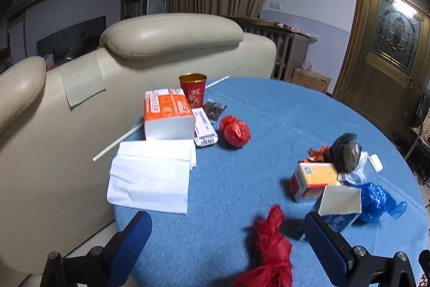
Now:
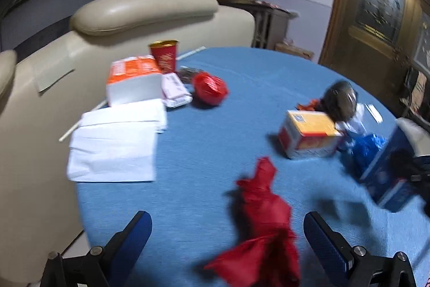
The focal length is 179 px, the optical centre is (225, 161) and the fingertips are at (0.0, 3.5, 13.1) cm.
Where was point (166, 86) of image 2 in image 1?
[196, 124]
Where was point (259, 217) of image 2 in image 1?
[267, 251]
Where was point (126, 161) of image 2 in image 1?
[162, 195]
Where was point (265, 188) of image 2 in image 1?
[274, 229]
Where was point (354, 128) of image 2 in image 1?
[354, 179]
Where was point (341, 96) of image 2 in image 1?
[346, 151]
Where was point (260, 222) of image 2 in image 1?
[267, 255]
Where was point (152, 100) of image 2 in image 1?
[185, 140]
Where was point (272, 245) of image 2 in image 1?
[275, 272]
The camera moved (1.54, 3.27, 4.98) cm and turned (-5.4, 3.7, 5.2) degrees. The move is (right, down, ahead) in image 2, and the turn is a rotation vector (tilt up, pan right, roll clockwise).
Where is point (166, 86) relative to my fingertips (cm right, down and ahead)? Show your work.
Same point in image 1: (196, 124)
Lens distortion: too large to triangulate
Estimated depth ≈ 29.7 cm
Right of the camera ≈ -10.8 cm
Down from the camera ≈ -13.8 cm
Offset = (right, down, depth) - fingertips = (-10.8, -13.8, 29.7) - (0.0, 3.5, 13.1) = (-10.8, -17.3, 16.6) cm
Between the fingers? no
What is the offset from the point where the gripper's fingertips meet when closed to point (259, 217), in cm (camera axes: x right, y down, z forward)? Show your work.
Same point in image 1: (267, 251)
Lens distortion: too large to triangulate
Estimated depth ≈ 13.4 cm
Right of the camera ≈ 2.6 cm
Down from the camera ≈ 4.4 cm
Offset = (right, down, depth) - fingertips = (2.6, 4.4, 13.4) - (0.0, 3.5, 13.1) = (2.6, 0.9, 0.3) cm
Between the fingers? maybe
